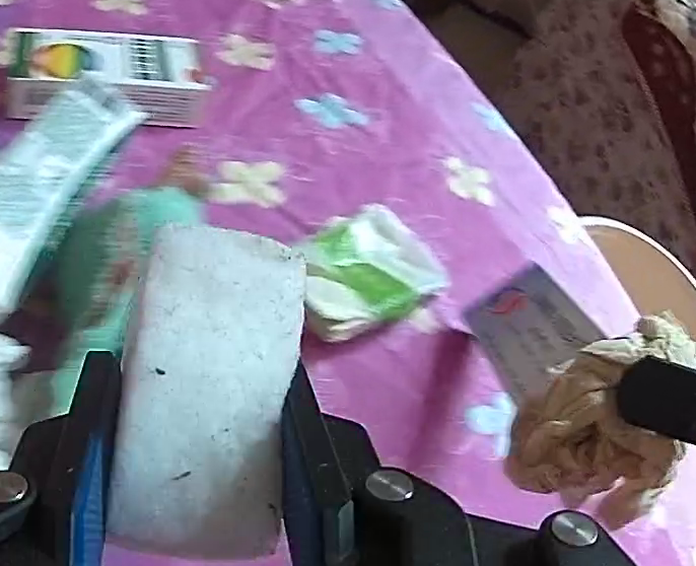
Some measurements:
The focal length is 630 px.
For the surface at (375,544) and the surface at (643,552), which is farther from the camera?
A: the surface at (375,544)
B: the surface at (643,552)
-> B
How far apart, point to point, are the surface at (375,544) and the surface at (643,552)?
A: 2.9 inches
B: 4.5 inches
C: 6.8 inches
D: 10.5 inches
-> D
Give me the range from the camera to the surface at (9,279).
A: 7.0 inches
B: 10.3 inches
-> A
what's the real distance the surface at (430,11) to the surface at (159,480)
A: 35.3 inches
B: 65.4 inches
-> B
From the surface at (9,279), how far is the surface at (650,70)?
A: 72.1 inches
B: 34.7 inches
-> B
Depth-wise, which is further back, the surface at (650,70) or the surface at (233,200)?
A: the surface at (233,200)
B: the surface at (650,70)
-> B
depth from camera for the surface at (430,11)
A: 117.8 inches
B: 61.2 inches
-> B
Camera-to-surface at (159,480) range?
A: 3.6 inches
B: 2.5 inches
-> A
